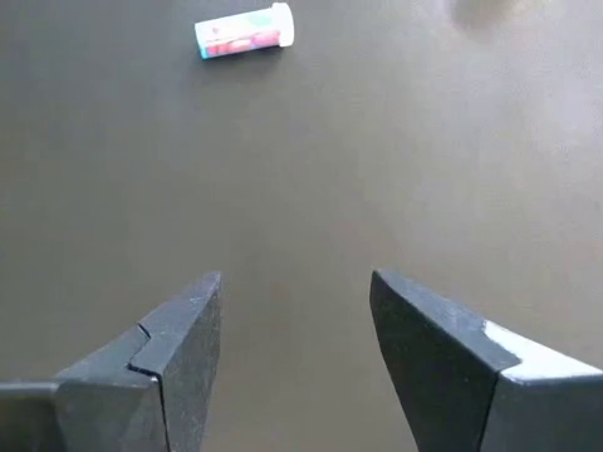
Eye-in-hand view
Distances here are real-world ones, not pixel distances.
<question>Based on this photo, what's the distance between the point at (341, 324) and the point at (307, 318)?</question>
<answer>22 mm</answer>
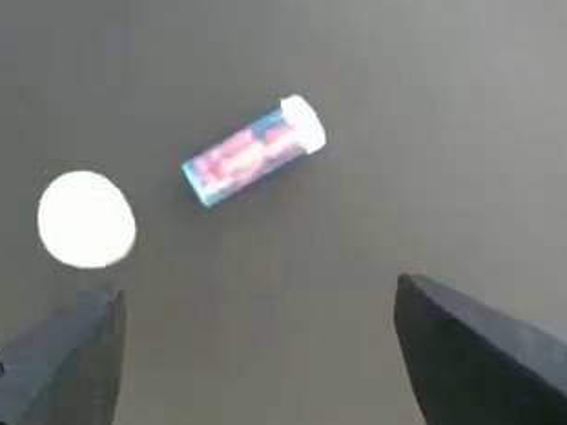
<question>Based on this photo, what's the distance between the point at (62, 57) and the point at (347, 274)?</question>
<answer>171 mm</answer>
